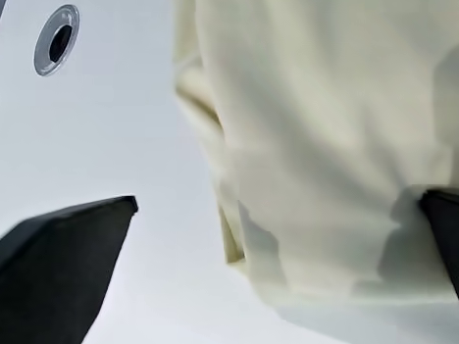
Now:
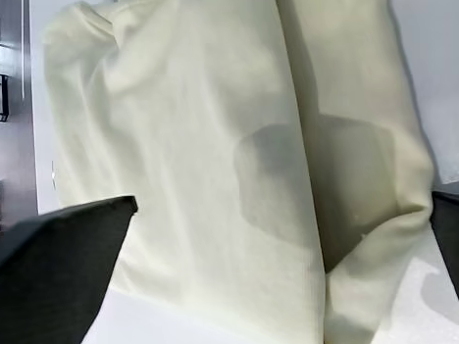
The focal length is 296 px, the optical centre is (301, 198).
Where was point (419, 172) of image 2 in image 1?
moved
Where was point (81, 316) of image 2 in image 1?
on the gripper
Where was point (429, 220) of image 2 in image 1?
moved
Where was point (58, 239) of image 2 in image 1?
on the gripper
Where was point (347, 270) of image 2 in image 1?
moved
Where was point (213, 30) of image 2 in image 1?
out of view
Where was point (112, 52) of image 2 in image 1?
out of view
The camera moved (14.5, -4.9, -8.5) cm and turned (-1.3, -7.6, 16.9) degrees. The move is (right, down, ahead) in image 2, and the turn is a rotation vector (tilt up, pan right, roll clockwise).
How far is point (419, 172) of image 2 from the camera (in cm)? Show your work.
In image 1: it moved, so can't triangulate
Depth ≈ 8.5 cm
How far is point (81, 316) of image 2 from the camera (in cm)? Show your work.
In image 1: it moves with the camera, so can't triangulate
Depth ≈ 7.4 cm
